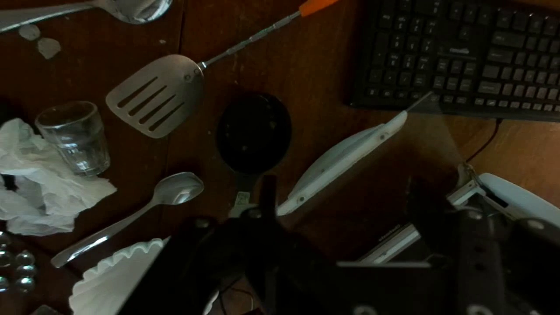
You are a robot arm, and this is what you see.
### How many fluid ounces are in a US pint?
16 fluid ounces

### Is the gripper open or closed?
The gripper is open.

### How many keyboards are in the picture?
There is one keyboard.

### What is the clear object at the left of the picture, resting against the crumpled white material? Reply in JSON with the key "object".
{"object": "drinking glass"}

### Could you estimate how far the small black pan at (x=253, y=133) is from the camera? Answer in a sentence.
That's 0.371 m.

